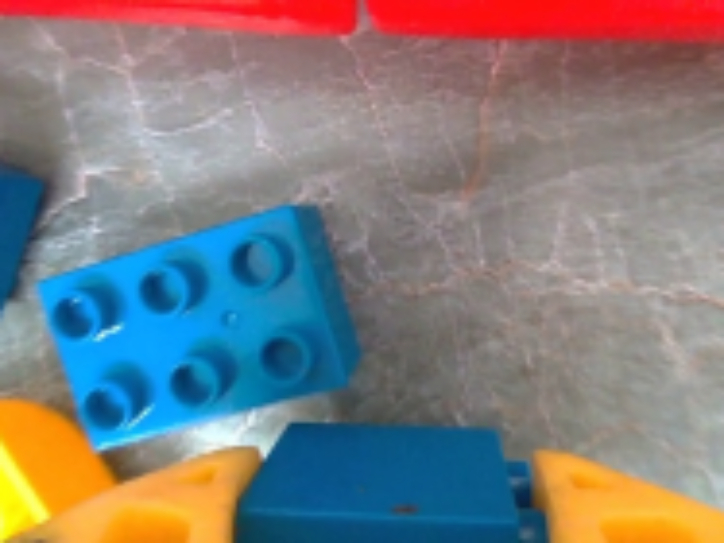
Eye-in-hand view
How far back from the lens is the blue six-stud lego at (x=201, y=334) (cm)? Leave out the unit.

10.1

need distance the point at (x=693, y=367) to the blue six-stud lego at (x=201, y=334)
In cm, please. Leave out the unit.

9.1

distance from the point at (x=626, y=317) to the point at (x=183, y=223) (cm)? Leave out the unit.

8.9

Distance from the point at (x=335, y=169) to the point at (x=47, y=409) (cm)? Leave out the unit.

7.3

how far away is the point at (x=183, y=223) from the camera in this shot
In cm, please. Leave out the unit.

12.0

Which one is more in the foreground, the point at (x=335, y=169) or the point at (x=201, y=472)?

point at (x=201, y=472)

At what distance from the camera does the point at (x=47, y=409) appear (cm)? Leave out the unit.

11.9

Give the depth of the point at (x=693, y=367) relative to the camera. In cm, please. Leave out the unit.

10.9

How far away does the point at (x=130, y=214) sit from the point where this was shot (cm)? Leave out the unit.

12.2

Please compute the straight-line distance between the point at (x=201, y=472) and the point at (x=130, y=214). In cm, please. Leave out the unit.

6.0

